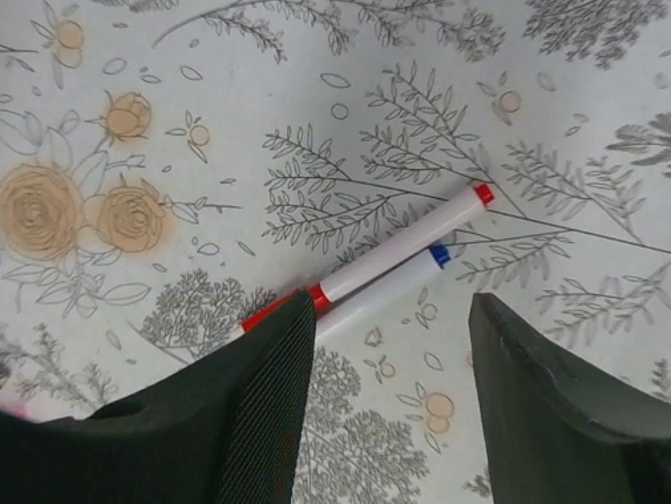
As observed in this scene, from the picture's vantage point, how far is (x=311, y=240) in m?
0.22

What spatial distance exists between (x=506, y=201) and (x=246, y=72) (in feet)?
0.36

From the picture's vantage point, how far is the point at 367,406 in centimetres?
22.9

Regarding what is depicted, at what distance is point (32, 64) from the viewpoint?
0.23 metres

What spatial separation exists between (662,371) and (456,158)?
0.11 meters

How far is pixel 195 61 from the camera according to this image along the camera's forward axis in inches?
8.71

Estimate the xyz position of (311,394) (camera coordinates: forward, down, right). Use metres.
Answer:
(0.233, 0.056, -0.009)

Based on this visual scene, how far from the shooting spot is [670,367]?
0.20 metres

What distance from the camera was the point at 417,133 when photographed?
0.684 ft

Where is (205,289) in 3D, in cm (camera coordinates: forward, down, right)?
(23.5, 1.5, -5.1)

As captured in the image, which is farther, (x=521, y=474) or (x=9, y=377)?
(x=9, y=377)

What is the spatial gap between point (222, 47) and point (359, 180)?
7.2cm

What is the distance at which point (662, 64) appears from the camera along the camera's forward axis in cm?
18.7

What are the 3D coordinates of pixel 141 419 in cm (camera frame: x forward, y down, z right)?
(7.4, 2.1, -2.4)

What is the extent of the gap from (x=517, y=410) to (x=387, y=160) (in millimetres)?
138

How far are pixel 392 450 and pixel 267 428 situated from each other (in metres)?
0.14

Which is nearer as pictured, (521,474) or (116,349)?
(521,474)

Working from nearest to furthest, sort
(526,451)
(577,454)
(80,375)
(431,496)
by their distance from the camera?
1. (577,454)
2. (526,451)
3. (431,496)
4. (80,375)

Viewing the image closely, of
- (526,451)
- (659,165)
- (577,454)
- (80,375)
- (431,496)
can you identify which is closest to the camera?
(577,454)

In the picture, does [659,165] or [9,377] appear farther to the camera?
[9,377]

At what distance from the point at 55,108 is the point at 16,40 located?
3.0 centimetres

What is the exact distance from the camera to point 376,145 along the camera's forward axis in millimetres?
212

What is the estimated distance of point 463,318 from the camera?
0.22m
